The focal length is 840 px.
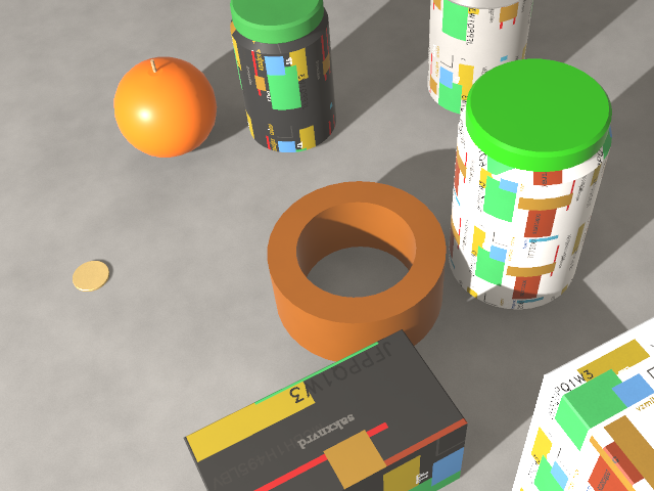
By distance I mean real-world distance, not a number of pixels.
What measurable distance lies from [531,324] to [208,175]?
0.875 ft

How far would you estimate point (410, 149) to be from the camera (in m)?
0.645

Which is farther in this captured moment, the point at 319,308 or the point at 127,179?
the point at 127,179

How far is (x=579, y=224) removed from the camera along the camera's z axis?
1.609ft

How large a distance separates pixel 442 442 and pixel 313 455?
6.7 cm

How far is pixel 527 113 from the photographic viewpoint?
1.491 ft

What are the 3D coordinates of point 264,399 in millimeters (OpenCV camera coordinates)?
(-33, 81, 441)

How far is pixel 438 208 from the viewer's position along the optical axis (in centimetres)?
60.7

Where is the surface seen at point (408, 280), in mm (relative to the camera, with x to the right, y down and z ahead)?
(50, 22, 511)

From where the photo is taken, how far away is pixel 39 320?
0.570m

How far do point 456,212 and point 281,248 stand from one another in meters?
0.112

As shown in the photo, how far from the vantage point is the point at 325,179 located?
632 mm

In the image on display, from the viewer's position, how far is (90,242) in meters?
0.609

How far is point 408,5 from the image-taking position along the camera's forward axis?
0.755 metres

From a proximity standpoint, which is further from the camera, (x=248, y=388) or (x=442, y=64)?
(x=442, y=64)

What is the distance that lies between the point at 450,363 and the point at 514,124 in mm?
162

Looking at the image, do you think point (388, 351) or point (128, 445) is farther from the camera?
point (128, 445)
